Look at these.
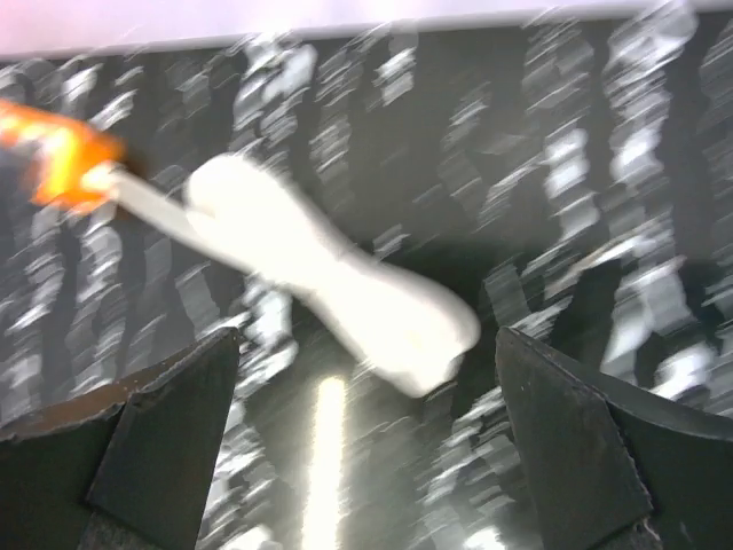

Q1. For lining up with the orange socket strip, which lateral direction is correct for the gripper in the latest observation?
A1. left

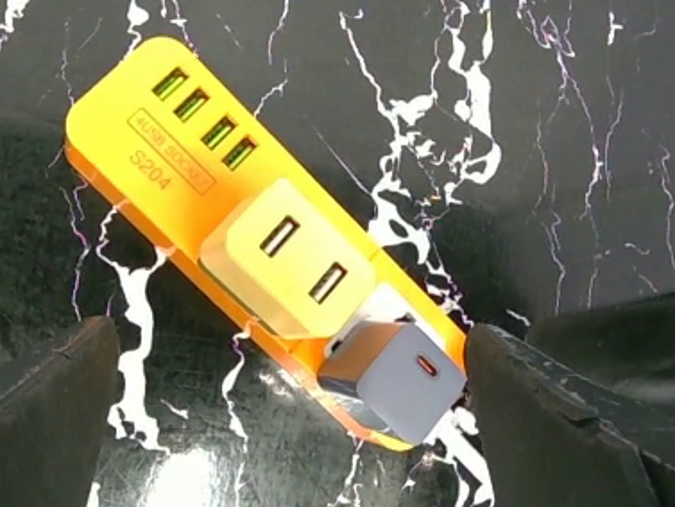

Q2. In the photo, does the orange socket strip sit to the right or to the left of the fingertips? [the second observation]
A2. left

